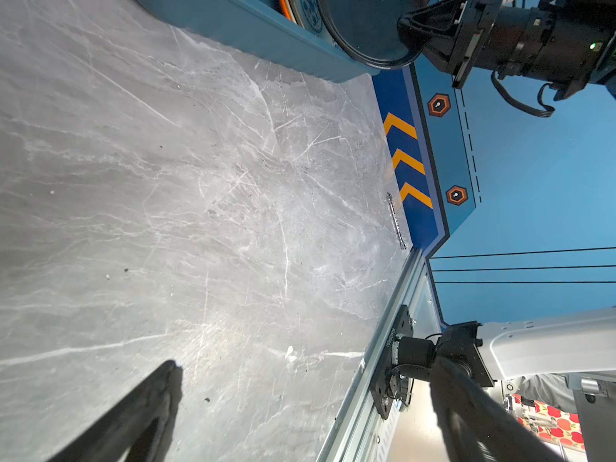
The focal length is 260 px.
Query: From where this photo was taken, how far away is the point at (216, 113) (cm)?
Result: 23.2 cm
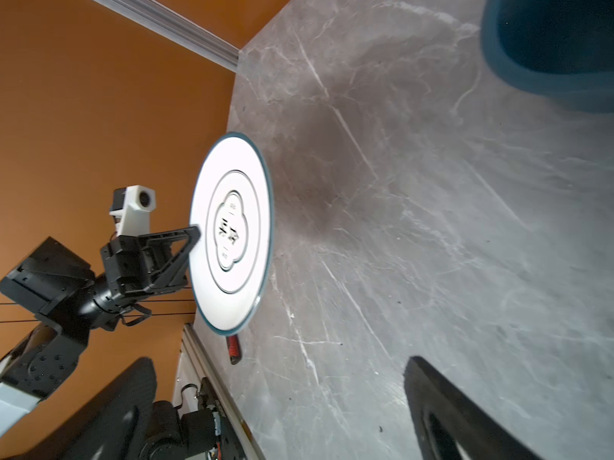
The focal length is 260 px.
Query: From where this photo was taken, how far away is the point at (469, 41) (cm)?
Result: 23.1 cm
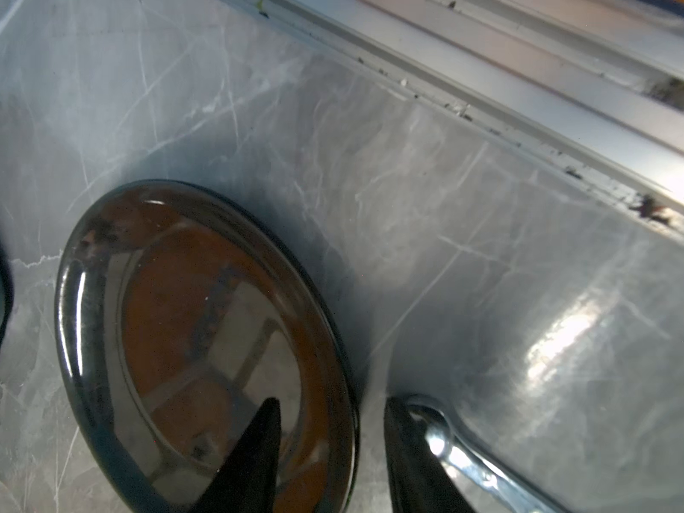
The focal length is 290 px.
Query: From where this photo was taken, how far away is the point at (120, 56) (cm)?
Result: 11.9 cm
